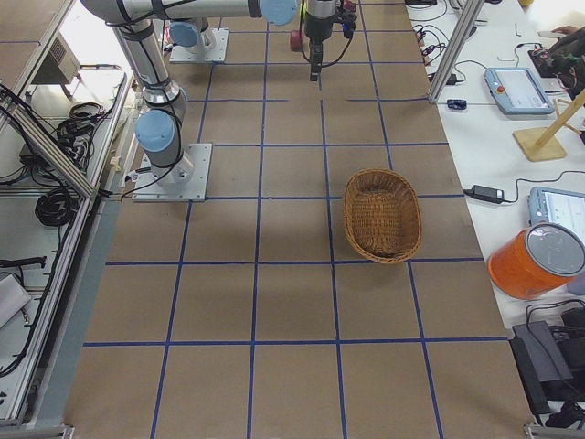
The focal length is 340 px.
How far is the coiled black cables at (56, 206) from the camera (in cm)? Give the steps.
Edge pixels: (47, 224), (64, 189)
True span: about 21.4 cm
Apparent span = sqrt((64 - 47)^2 + (224 - 189)^2) = 39 px
Distance from the camera = focal length * true span / apparent span = 340 * 21.4 / 39 = 186.6 cm
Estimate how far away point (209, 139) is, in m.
1.312
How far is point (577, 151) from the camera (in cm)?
137.7
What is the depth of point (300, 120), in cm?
136.6
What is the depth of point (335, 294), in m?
1.013
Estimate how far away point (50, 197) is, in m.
1.940
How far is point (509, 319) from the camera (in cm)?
104.6
